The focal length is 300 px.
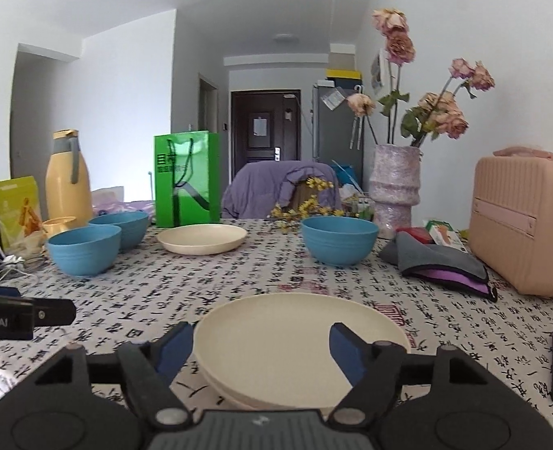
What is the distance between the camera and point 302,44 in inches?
146.84

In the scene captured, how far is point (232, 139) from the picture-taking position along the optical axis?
4.953 meters

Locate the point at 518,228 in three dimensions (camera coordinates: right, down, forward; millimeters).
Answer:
(414, -8, 394)

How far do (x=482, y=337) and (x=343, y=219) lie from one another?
369 millimetres

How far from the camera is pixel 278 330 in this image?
12.12 inches

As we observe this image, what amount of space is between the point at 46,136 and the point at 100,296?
12.837 ft

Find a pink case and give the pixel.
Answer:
[525, 223]

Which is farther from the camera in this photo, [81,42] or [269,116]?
[269,116]

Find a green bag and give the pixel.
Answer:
(186, 178)

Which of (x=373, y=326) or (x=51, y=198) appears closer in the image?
(x=373, y=326)

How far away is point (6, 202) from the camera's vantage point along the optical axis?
0.544 m

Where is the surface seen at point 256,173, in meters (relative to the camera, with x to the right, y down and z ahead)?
(-0.096, -0.250, 1.442)

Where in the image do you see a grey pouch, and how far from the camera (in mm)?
(440, 262), 436 mm

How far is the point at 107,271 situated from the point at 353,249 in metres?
0.430

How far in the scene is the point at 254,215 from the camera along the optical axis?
140.7cm

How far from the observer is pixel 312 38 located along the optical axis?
3.501m

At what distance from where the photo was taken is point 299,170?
140.6cm

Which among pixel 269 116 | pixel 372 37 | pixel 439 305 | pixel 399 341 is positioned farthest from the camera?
pixel 269 116

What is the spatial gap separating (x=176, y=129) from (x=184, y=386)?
10.381 feet

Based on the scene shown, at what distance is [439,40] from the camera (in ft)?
3.242
